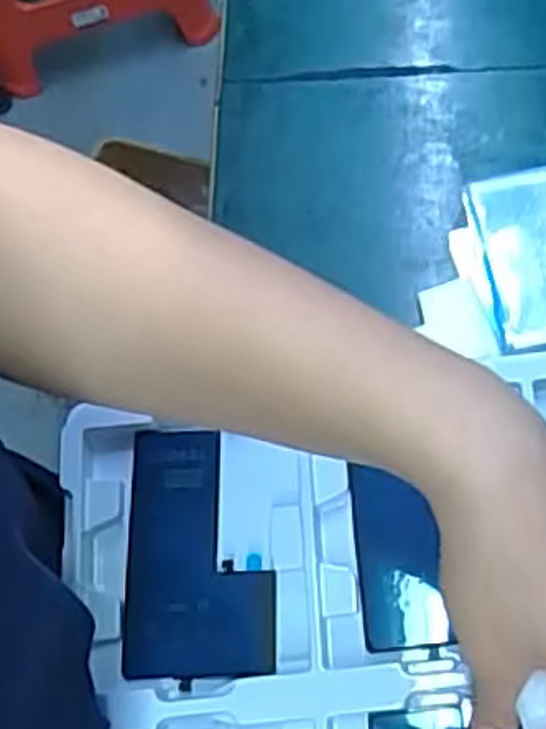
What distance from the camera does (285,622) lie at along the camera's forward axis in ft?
1.290

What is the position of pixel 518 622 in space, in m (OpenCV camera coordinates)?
(0.076, 0.081, 0.278)

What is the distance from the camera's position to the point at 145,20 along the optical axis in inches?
60.68

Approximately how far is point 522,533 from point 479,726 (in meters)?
0.096

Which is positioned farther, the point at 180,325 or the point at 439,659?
the point at 439,659

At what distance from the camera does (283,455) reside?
1.379 ft

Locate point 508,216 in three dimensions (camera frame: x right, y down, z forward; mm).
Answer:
(149, -93, 581)

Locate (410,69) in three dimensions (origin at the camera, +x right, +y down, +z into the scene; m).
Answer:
(0.101, -0.212, 0.686)

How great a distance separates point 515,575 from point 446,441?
0.151 feet

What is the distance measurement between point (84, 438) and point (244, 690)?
0.449 ft

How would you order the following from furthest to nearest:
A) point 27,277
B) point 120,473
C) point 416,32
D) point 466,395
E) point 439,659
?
point 416,32
point 120,473
point 439,659
point 27,277
point 466,395

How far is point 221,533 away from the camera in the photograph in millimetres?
411

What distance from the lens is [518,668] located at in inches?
11.44

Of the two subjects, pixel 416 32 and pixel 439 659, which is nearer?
pixel 439 659

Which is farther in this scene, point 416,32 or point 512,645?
point 416,32

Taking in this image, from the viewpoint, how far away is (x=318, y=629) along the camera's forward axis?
15.37 inches

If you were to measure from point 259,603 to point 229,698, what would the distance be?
1.62 inches

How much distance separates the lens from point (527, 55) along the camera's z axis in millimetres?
677

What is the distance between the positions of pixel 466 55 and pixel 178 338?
0.465 meters

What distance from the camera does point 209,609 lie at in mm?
403

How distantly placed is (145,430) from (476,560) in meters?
0.207

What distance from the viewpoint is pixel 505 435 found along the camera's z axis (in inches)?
10.76

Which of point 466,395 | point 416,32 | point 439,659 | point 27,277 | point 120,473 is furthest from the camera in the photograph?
point 416,32
